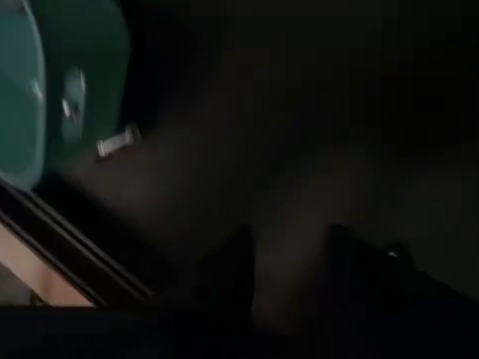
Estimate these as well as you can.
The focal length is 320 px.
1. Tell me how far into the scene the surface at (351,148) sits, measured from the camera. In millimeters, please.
149 millimeters.
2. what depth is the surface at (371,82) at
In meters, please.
Roughly 0.136 meters.
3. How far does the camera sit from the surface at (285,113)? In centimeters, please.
15.9 centimeters.
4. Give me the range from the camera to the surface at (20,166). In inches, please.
Its depth is about 7.4 inches.
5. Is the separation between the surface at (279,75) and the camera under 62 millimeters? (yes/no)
no
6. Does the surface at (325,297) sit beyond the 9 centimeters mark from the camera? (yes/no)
yes
